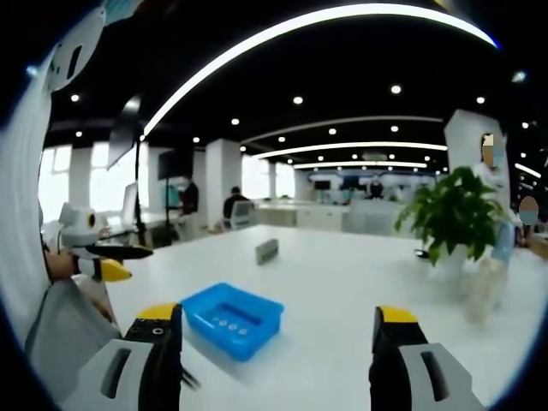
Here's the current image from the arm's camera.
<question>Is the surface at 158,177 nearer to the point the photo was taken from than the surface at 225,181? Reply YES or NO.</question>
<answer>YES.</answer>
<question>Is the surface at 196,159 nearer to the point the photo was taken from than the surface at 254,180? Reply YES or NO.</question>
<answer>YES.</answer>
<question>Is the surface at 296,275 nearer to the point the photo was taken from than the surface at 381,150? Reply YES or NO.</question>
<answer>YES.</answer>
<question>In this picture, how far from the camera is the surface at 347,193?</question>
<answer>I'd estimate 16.1 ft.</answer>
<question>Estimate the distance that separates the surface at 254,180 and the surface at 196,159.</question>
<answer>My estimate is 5.9 ft.</answer>
